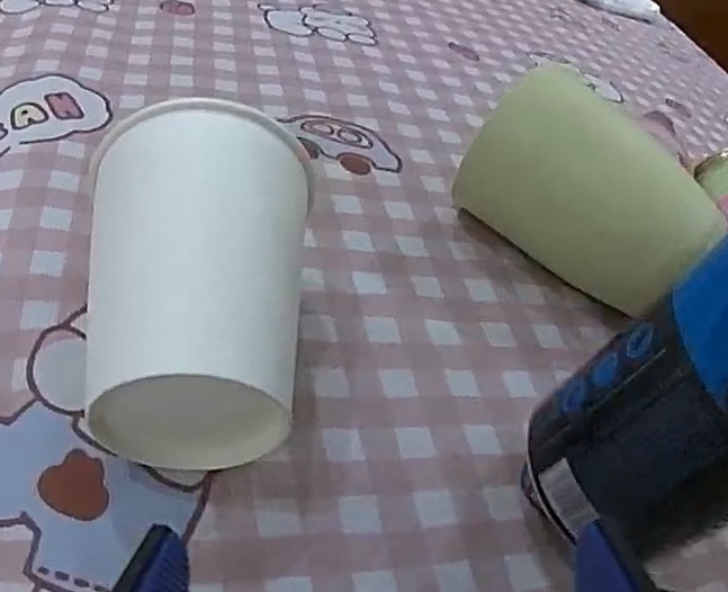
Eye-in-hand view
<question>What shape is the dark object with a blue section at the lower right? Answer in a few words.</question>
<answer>A cylinder</answer>
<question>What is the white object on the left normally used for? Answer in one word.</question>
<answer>Drinking</answer>
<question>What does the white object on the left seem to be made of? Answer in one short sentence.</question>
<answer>It seems to be made of paper.</answer>
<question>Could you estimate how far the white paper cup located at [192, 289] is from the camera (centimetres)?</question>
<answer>around 16.1 centimeters</answer>
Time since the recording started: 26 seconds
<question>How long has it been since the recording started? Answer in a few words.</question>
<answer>26 seconds</answer>
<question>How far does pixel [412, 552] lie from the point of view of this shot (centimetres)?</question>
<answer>around 18.7 centimeters</answer>
